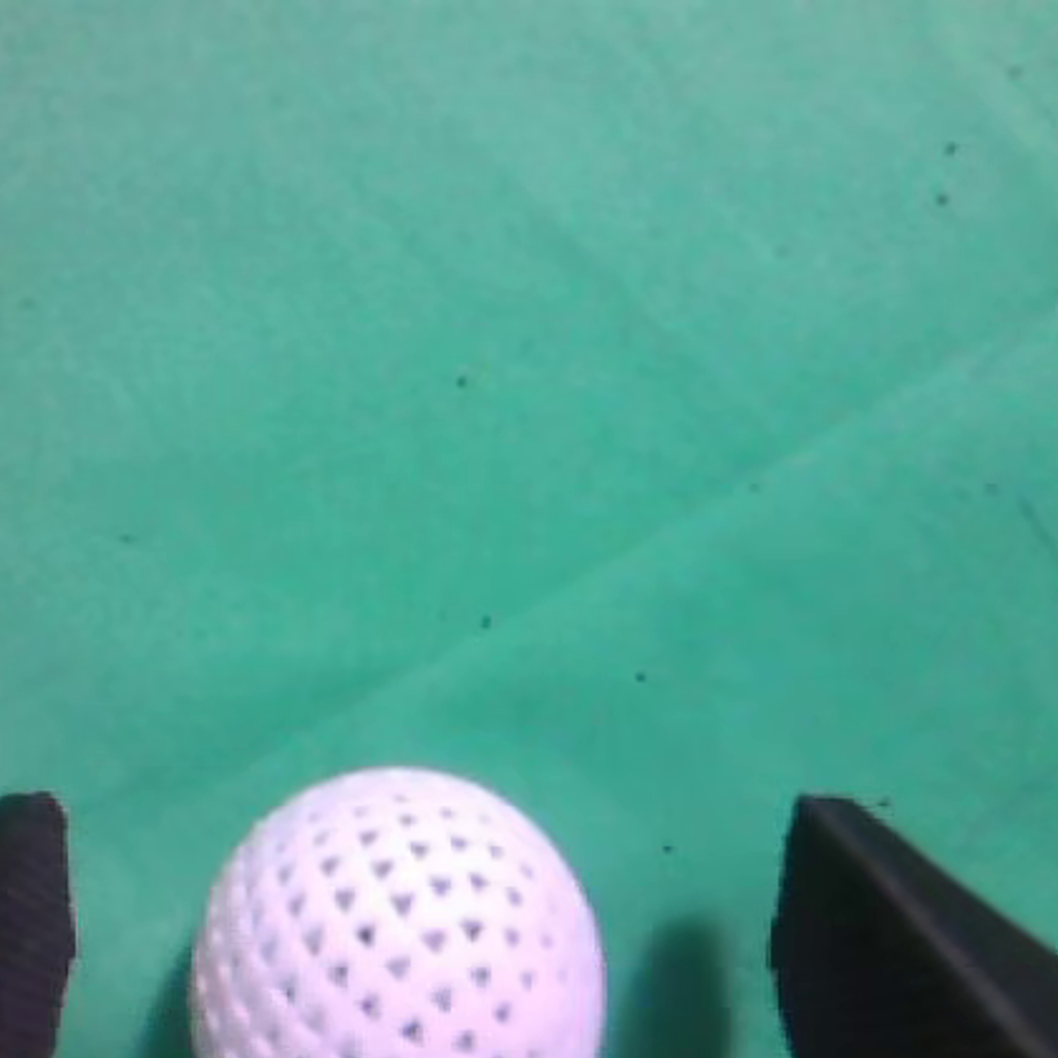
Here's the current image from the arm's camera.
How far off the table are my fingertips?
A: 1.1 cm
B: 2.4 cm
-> B
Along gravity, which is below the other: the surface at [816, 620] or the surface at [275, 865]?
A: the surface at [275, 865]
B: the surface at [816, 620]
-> B
